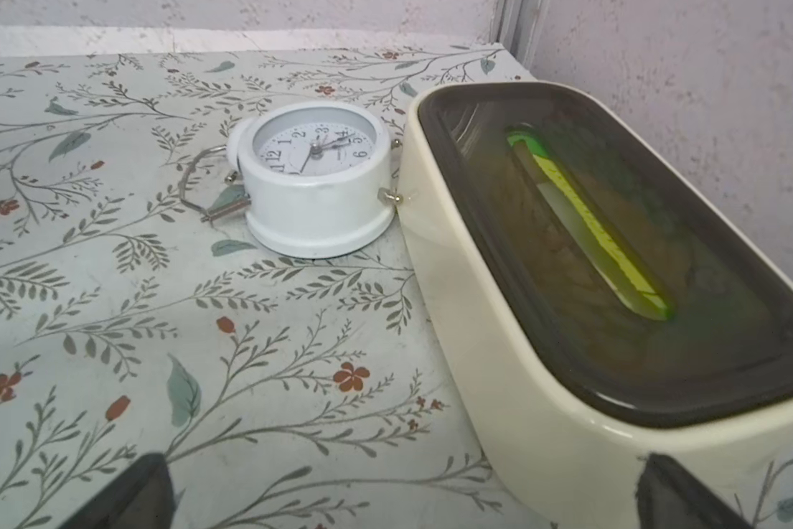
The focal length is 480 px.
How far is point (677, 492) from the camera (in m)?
0.085
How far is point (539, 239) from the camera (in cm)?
19.0
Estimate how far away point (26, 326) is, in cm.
21.2
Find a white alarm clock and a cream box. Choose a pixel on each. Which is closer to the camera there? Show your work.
White alarm clock: pixel (312, 178), depth ≈ 23.2 cm
Cream box: pixel (531, 438), depth ≈ 15.4 cm
Comparison: 15.4 < 23.2
Answer: cream box
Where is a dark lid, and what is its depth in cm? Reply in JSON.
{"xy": [585, 342], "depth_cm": 15.3}
